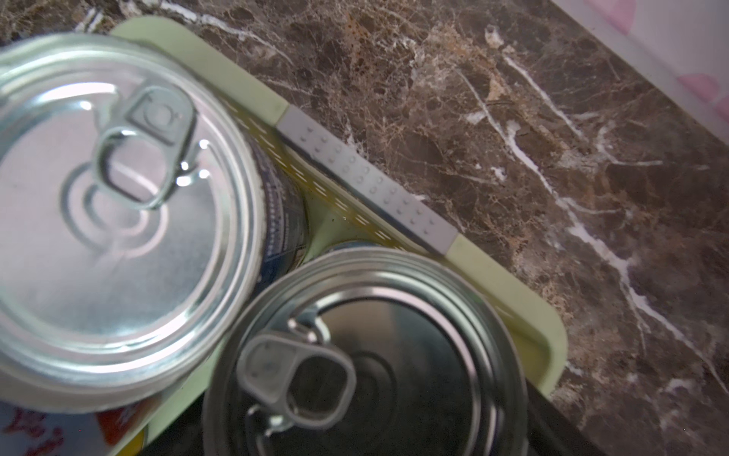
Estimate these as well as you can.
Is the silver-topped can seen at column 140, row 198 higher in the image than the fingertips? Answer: yes
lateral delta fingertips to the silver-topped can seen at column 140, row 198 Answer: left 56mm
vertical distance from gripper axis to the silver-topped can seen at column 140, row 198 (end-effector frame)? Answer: up 66mm
